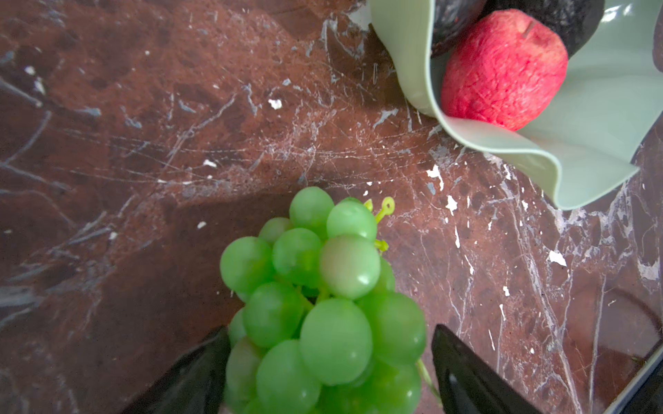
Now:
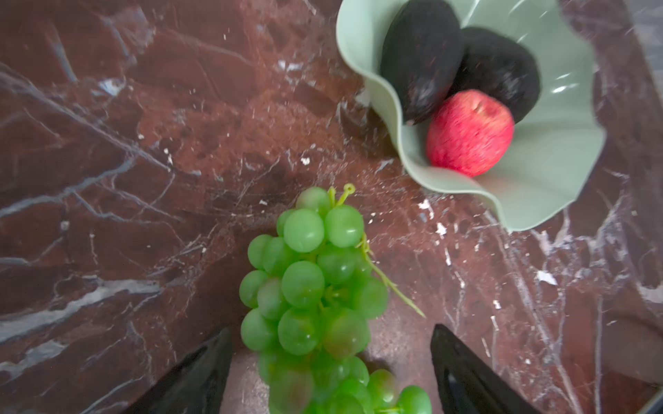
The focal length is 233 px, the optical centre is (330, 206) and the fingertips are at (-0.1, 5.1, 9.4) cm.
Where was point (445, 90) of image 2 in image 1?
[481, 4]
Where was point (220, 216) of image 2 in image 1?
[139, 183]
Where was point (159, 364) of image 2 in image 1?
[43, 410]
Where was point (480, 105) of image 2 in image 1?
[529, 28]
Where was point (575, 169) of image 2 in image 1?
[630, 131]
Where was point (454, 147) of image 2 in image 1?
[487, 91]
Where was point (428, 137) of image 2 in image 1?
[446, 77]
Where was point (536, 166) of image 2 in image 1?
[578, 127]
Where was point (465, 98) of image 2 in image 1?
[508, 18]
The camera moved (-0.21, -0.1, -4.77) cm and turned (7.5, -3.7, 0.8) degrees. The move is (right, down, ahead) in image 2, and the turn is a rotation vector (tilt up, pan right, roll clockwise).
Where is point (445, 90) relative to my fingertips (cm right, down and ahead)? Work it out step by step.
Match in image 1: (481, 4)
Lens distortion: small
Corrected for the turn = (481, 4) rotated by (-7.5, 3.7, -0.8) degrees = (484, 43)
Disparity in y = 43 - 90 = -47 px
Pixels from centre = 43 - 206 = -163 px
Depth = (focal length * move down - pixels from centre * move ahead) / disparity = (233 * (-0.1) - (-163) * (-4.77)) / (-47) = (-23.3 - 777.51) / (-47) = -800.81 / (-47) = 17.0 cm
Right of the camera ~ 8.5 cm
Down from the camera ~ -7.9 cm
Offset = (right, down, depth) - fingertips = (8.5, -7.9, 17.0) - (-0.1, 5.1, 9.4) = (8.6, -13.0, 7.6) cm
Between the fingers? no
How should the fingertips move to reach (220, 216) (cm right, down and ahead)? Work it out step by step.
Match in image 1: (139, 183)
Lens distortion: small
Corrected for the turn = (139, 183) rotated by (-7.5, 3.7, -0.8) degrees = (163, 216)
Disparity in x = 163 - 220 = -57 px
Pixels from centre = 163 - 330 = -167 px
Depth = (focal length * move right - pixels from centre * move ahead) / disparity = (233 * (-0.21) - (-167) * (-4.77)) / (-57) = (-48.93 - 796.59) / (-57) = -845.52 / (-57) = 14.8 cm
Right of the camera = (x - centre x) * depth / focal length = (220 - 330) * 14.8 / 233 = -7.0 cm
Down from the camera = (y - centre y) * depth / focal length = (216 - 206) * 14.8 / 233 = 0.6 cm
Offset = (right, down, depth) - fingertips = (-7.0, 0.6, 14.8) - (-0.1, 5.1, 9.4) = (-6.9, -4.5, 5.4) cm
Between the fingers? no
